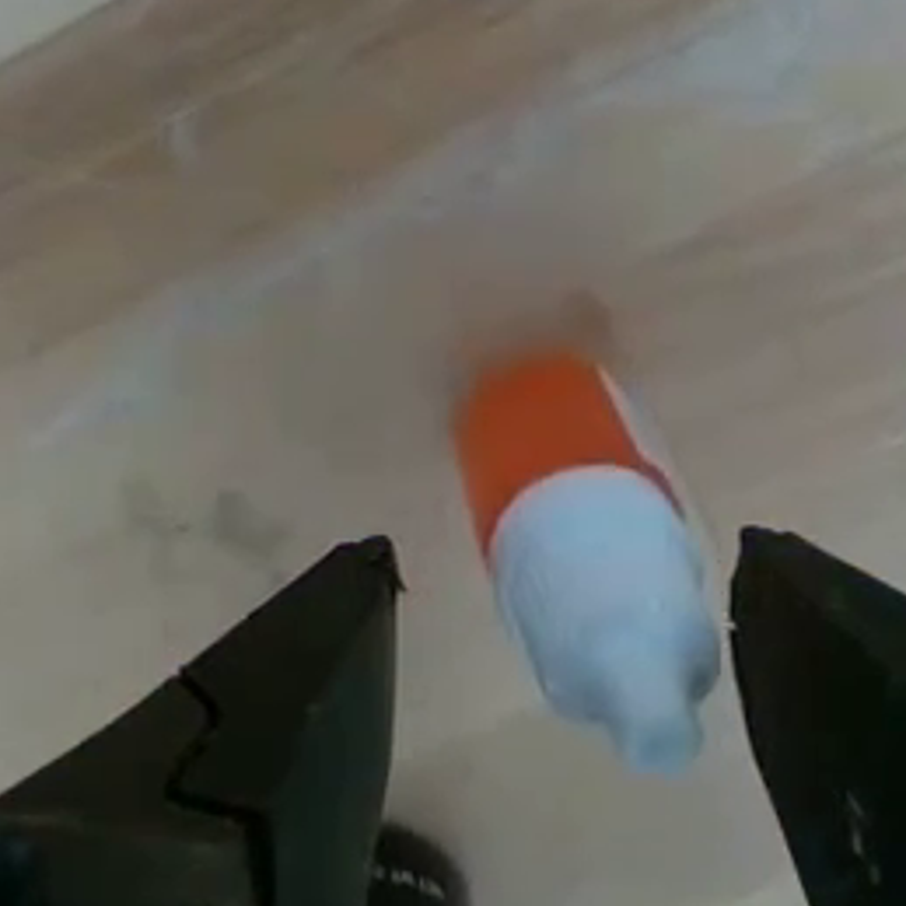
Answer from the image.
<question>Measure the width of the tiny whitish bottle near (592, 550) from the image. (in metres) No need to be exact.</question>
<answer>Close to 0.02 m.</answer>
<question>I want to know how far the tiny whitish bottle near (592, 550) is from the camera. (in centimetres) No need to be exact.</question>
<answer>10 cm from the camera.</answer>
